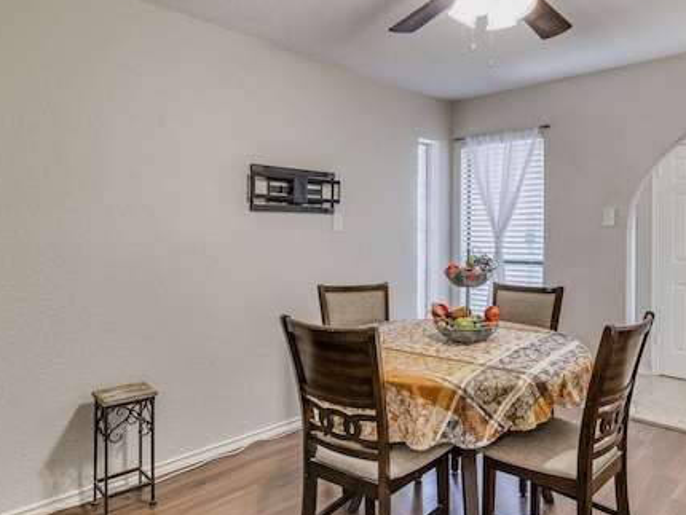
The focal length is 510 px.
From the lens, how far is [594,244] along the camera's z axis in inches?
141

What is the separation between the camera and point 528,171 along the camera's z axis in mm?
3933

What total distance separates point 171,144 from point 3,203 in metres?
0.80

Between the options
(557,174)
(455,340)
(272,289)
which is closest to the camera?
(455,340)

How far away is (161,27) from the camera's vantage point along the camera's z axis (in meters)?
2.61

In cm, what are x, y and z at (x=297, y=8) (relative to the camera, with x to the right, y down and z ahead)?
(-23, -129, 256)

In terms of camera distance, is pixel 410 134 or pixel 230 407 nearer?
pixel 230 407

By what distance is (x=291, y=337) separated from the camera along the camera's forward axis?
1.81m

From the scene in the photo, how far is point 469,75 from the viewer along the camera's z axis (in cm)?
359

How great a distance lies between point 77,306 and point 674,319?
4429mm

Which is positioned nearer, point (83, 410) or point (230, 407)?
point (83, 410)

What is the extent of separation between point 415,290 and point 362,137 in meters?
1.34

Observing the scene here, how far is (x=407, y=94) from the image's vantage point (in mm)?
3997

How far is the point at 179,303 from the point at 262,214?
717 mm

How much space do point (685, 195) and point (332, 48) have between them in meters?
3.18

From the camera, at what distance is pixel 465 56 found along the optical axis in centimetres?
319

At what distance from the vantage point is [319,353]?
169cm

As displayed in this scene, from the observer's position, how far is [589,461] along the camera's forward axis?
1.64 m

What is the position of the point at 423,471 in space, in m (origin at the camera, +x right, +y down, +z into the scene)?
(0.29, 0.75, 1.82)

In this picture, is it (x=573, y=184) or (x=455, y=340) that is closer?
(x=455, y=340)

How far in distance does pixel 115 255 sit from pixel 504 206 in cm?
287

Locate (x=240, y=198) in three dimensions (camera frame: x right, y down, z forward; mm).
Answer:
(-596, -352, 2982)

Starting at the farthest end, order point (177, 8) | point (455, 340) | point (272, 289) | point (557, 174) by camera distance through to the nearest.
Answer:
point (557, 174)
point (272, 289)
point (177, 8)
point (455, 340)
